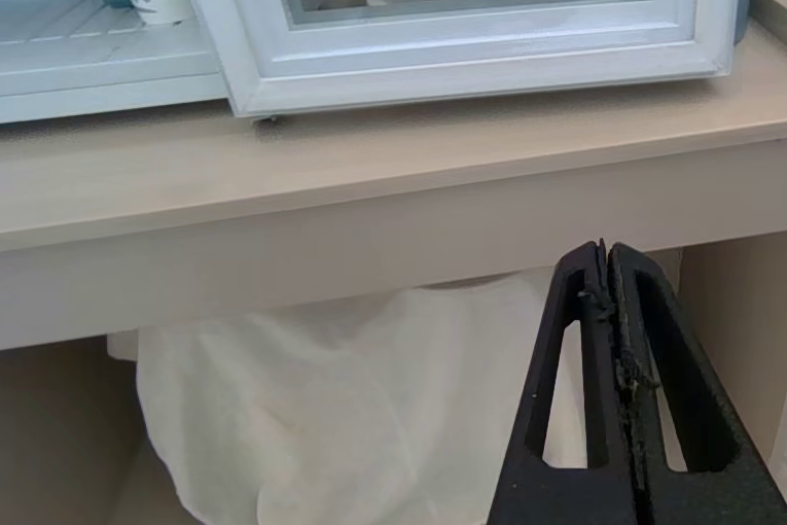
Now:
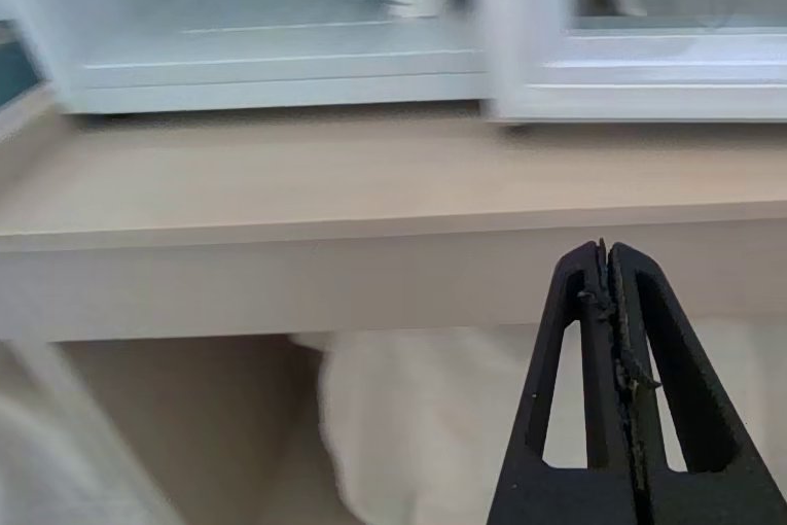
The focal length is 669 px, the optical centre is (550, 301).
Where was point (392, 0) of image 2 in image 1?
[140, 8]
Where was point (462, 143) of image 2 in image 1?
[215, 140]
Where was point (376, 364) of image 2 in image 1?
[187, 367]
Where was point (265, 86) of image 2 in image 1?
[10, 101]
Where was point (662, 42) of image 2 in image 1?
[380, 29]
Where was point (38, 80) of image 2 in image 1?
out of view
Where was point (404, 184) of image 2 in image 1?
[150, 183]
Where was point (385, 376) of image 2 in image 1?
[200, 377]
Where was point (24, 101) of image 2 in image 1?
out of view
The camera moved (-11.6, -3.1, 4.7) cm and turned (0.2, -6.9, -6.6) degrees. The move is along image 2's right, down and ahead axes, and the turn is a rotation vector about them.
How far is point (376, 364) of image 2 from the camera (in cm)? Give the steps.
In image 1: (187, 367)
Lens distortion: small
Without the rotation = (187, 367) rotated by (-0.2, 6.9, 6.6) degrees = (280, 330)
Parallax in x = 280 - 376 = -96 px
Pixels from centre = 280 - 550 = -270 px
Depth = (focal length × move right - pixels from centre × move ahead) / parallax = (669 × (-11.6) - (-270) × 4.7) / (-96) = (-7760.4 - (-1269)) / (-96) = -6491.4 / (-96) = 67.6 cm
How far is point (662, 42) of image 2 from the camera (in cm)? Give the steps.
In image 1: (380, 29)
Lens distortion: small
Without the rotation = (380, 29) rotated by (-0.2, 6.9, 6.6) degrees = (495, 24)
Parallax in x = 495 - 662 = -167 px
Pixels from centre = 495 - 550 = -55 px
Depth = (focal length × move right - pixels from centre × move ahead) / parallax = (669 × (-11.6) - (-55) × 4.7) / (-167) = (-7760.4 - (-258.5)) / (-167) = -7501.9 / (-167) = 44.9 cm
